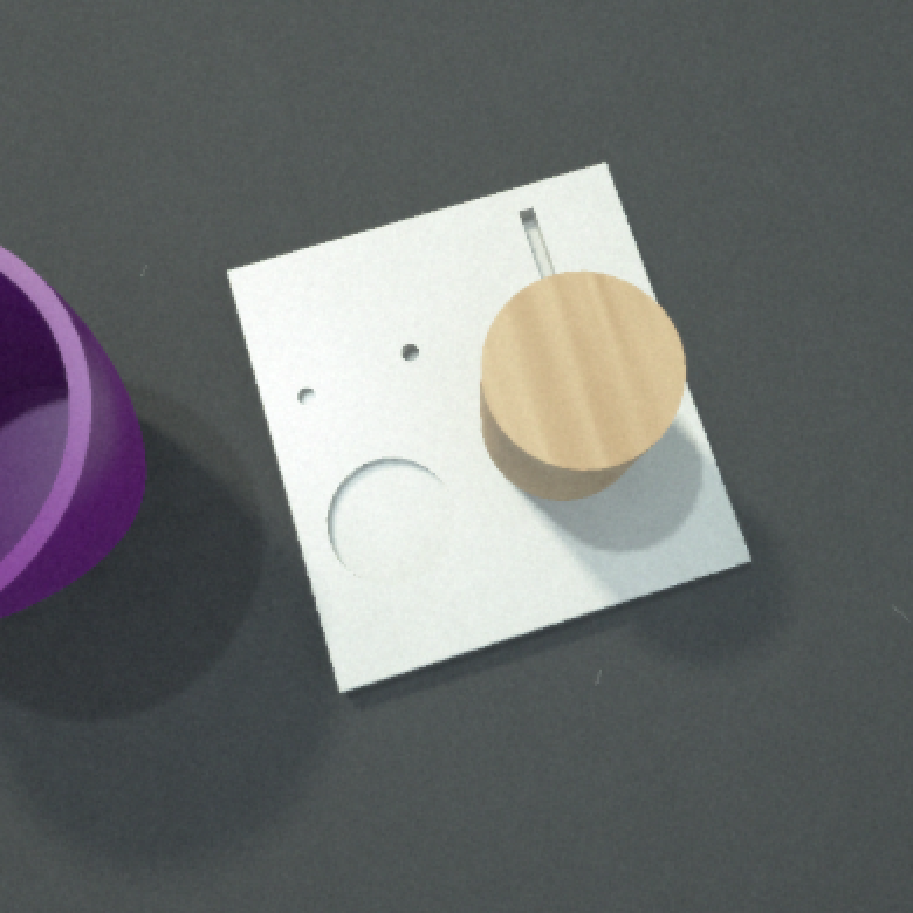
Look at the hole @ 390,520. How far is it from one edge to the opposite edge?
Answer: 3.6 cm
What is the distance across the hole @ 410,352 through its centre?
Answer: 0.5 cm
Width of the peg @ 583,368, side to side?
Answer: 4.7 cm
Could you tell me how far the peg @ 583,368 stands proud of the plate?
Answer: 6.2 cm
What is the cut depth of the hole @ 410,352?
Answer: 0.6 cm
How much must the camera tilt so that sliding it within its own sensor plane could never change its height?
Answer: 9 degrees
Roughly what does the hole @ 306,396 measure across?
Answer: 0.5 cm
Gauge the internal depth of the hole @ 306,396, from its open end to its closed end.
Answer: 0.4 cm
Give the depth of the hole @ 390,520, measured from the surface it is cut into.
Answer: 0.4 cm
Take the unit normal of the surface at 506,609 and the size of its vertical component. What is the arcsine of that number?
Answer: 90 degrees
